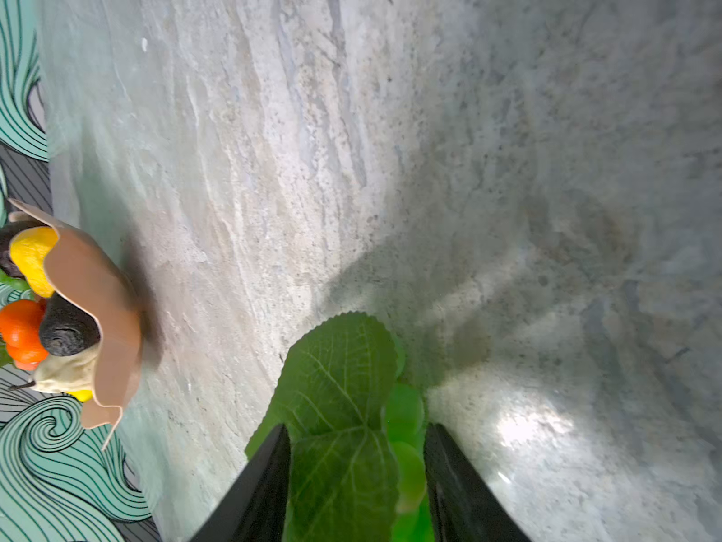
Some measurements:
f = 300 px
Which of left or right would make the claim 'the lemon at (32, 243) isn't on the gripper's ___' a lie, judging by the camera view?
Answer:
left
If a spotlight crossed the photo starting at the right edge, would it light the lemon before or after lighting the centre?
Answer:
after
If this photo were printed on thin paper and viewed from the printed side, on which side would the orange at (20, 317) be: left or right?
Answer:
left
